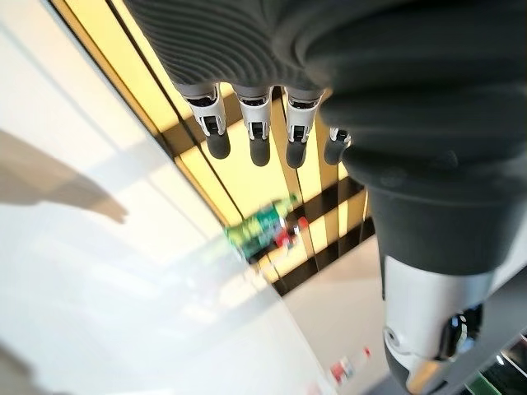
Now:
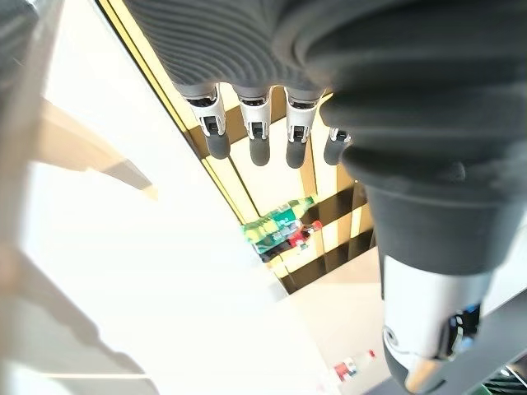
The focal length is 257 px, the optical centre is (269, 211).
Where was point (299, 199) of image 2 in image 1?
[282, 198]
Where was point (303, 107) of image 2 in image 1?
on the gripper
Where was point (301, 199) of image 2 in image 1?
[285, 197]
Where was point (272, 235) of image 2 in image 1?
[257, 237]
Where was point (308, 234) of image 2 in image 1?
[294, 233]
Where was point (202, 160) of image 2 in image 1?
[177, 163]
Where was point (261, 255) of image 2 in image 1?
[247, 258]
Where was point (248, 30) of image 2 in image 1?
on the gripper
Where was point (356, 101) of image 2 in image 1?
on the gripper
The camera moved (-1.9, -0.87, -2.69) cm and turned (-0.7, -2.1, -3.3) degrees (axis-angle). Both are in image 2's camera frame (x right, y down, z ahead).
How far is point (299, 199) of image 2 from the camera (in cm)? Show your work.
Match in image 1: (282, 198)
Lens distortion: small
Without the rotation = (282, 198) rotated by (0.7, 2.1, 3.3) degrees = (292, 196)
Shift in x = 292 - 299 = -7 px, too small to triangulate
Depth by eye: about 68.0 cm
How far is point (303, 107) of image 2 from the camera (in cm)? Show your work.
Match in image 1: it moves with the camera, so can't triangulate
Depth by eye: about 14.1 cm
